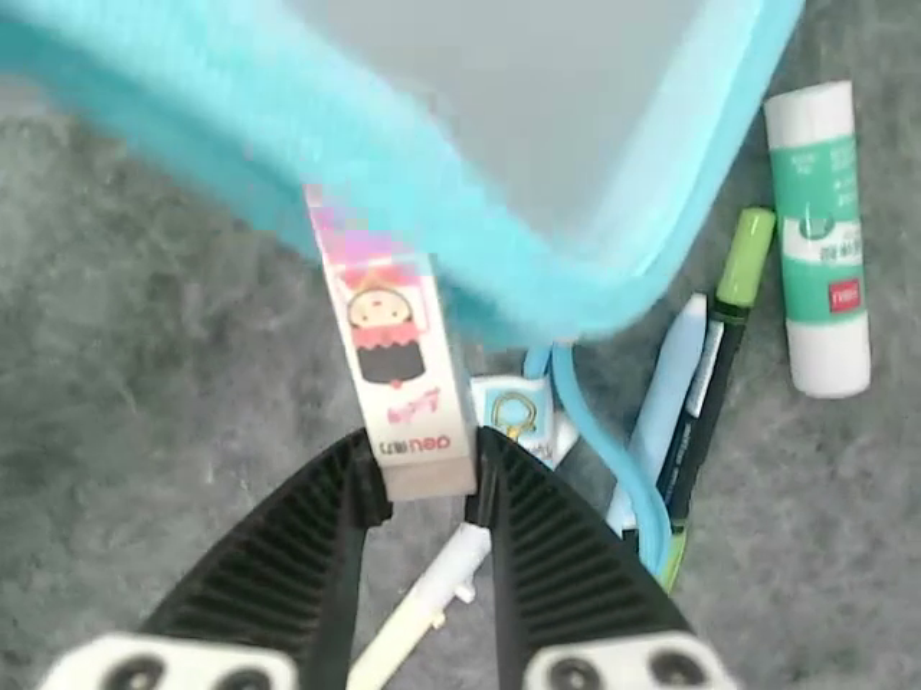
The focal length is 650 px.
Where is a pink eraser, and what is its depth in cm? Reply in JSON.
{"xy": [392, 361], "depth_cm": 11.0}
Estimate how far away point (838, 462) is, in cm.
20.8
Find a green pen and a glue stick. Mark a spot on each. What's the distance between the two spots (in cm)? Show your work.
Green pen: pixel (723, 324), depth ≈ 18.4 cm
Glue stick: pixel (819, 237), depth ≈ 16.8 cm
Offset across the image ≈ 2.9 cm
Depth offset = 18.4 - 16.8 = 1.6 cm
Distance = sqrt(offset across the image^2 + depth offset^2) = sqrt(2.9^2 + 1.6^2) = 3.3 cm
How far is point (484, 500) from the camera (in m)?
0.117
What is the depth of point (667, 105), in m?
0.172
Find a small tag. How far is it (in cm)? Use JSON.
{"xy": [511, 414], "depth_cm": 18.8}
